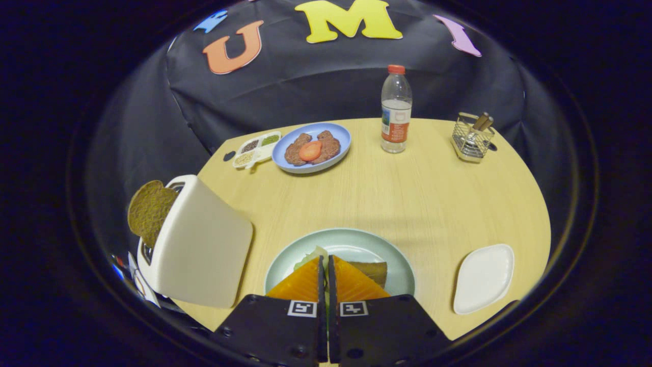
Which is farther away in this picture, the blue plate at [333, 153] or the pale green plate at [357, 242]?
Answer: The blue plate
Estimate, in the real 3D scene, the distance from the small divided seasoning tray at [256, 148] to the white toaster at [201, 244].
Answer: 379 millimeters
Range to the white toaster at [201, 244]?
Answer: 148 millimeters
Give an estimate of the distance between the blue plate at [333, 153] and the pale green plate at [357, 242].
Answer: 234 millimeters
Compute the depth of pixel [463, 184] in camera coordinates.
Answer: 262 millimeters
